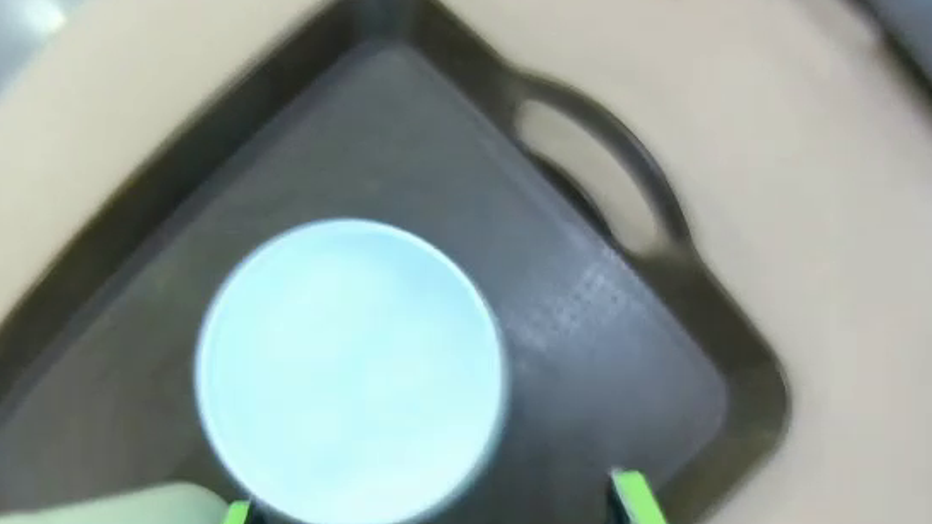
From the image, the width of the light blue bowl located at column 352, row 362 is estimated at four inches.
